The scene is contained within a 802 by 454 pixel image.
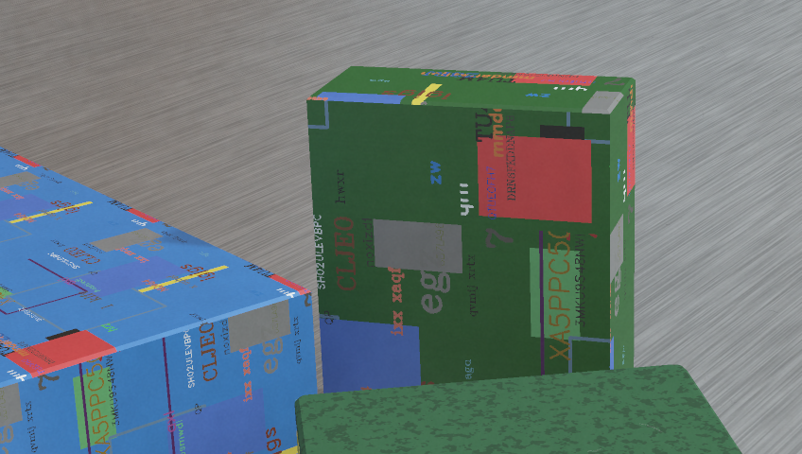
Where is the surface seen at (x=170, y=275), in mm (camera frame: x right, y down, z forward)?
(-55, 12, 418)

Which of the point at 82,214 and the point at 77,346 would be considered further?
the point at 82,214

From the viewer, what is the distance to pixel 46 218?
18.22 inches

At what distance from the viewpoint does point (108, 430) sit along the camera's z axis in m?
0.381

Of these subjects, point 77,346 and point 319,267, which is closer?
point 77,346

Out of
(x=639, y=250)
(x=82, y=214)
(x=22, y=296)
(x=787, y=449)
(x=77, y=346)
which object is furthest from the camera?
(x=639, y=250)

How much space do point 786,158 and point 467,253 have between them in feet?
0.911

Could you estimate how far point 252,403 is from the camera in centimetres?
40.4

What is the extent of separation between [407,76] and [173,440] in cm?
10.9

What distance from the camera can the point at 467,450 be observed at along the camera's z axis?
1.172 feet

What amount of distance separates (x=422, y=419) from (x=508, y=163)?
0.230 ft

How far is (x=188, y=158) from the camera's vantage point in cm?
69.3

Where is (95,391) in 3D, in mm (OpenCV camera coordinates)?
(-66, 35, 377)

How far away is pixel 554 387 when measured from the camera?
385 mm

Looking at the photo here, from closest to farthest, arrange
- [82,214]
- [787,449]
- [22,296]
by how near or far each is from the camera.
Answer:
[22,296] < [787,449] < [82,214]

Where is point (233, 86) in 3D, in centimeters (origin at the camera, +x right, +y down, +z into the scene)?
(-7.7, -6.4, 79.8)

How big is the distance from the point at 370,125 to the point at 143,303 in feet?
0.224

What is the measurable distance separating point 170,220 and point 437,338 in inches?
8.43

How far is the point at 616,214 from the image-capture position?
1.353 ft

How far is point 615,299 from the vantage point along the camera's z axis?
41.9 centimetres

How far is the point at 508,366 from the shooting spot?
426 mm

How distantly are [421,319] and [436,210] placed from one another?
0.095 feet

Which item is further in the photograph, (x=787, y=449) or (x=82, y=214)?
(x=82, y=214)
